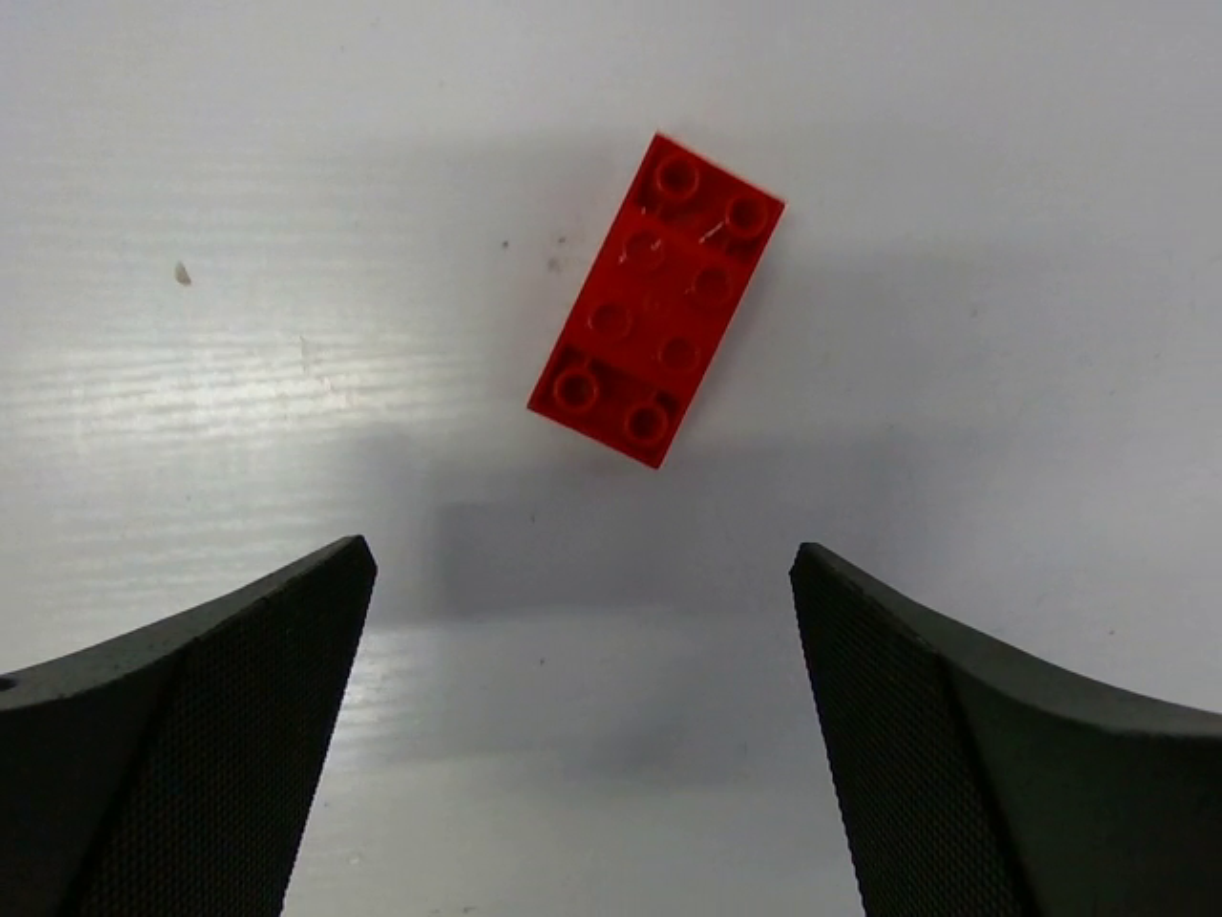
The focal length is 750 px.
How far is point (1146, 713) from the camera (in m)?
0.068
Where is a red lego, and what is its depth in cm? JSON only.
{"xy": [690, 234], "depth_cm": 16.2}
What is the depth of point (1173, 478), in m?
0.192
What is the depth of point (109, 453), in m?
0.164
